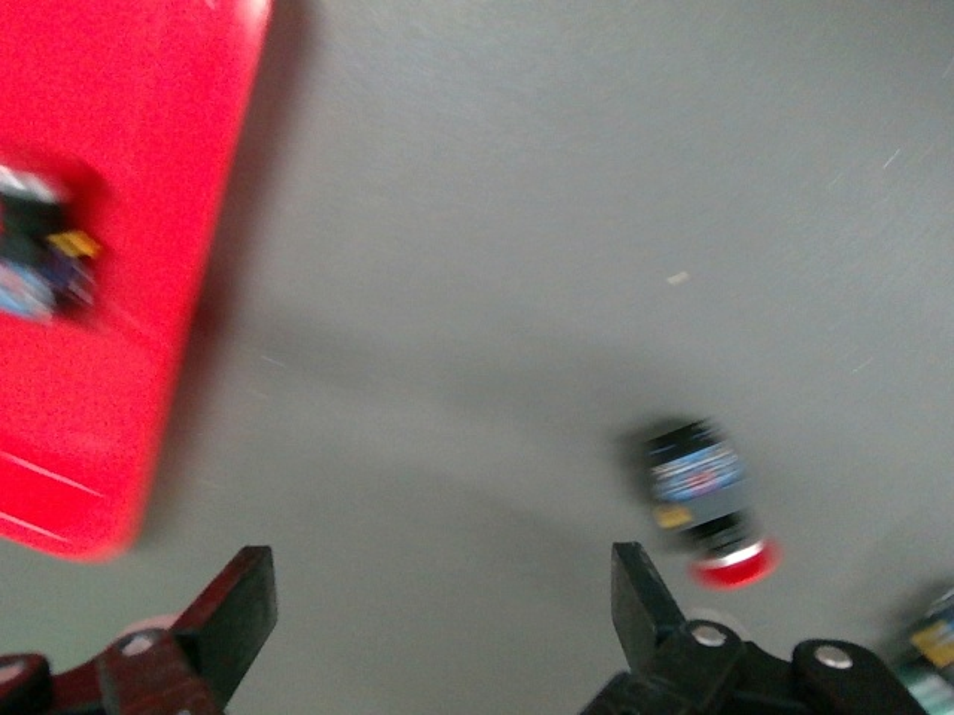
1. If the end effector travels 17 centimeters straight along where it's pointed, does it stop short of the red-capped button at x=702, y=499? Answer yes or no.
No.
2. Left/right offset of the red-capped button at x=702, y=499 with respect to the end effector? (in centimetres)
11.6 centimeters to the right.
